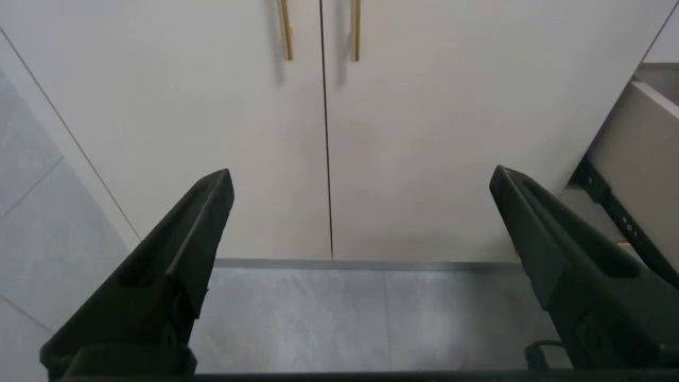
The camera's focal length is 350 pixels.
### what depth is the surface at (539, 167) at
513 millimeters

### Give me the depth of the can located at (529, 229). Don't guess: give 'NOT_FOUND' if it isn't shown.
NOT_FOUND

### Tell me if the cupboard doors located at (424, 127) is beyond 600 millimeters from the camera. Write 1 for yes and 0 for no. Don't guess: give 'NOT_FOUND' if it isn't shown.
0

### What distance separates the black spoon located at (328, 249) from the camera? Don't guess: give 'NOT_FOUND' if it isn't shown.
NOT_FOUND

